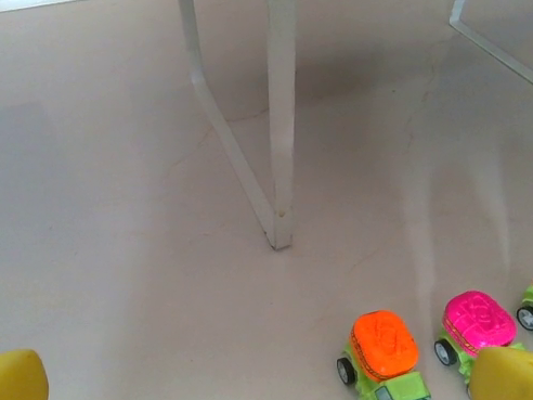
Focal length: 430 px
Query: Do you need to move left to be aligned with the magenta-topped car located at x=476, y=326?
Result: no
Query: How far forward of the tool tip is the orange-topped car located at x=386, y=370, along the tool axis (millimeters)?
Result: 68 mm
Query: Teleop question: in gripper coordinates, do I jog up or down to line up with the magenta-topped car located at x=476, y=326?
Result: down
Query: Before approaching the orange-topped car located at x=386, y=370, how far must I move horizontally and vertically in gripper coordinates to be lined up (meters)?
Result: 0.06 m to the right and 0.07 m down
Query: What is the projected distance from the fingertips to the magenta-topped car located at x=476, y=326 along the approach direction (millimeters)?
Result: 85 mm
